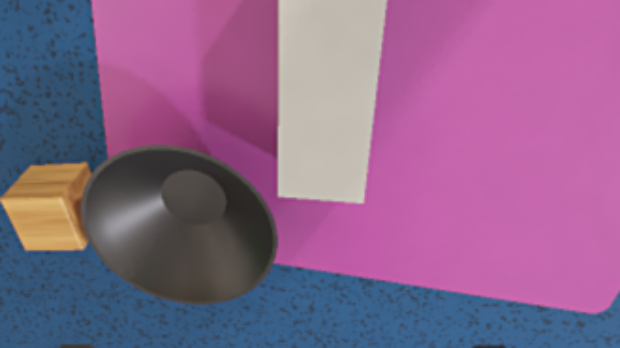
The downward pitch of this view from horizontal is 57 degrees.
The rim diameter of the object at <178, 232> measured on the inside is 5 inches.
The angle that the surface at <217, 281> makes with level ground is 48 degrees.
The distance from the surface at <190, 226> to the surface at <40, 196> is 4 inches.
